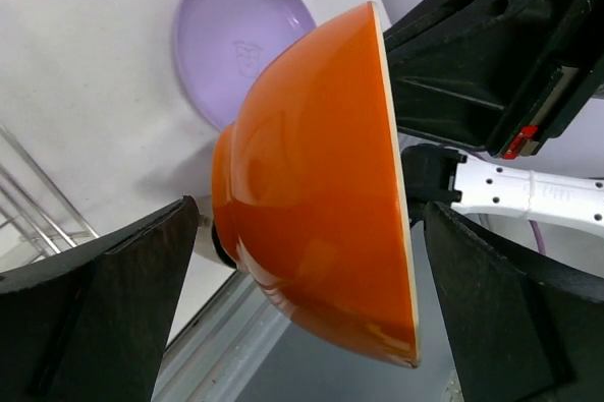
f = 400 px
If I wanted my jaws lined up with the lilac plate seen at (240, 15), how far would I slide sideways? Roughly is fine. Close to 4 inches to the left.
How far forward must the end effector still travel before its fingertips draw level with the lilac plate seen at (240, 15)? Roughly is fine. Around 13 inches forward.
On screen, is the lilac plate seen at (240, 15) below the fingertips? No.
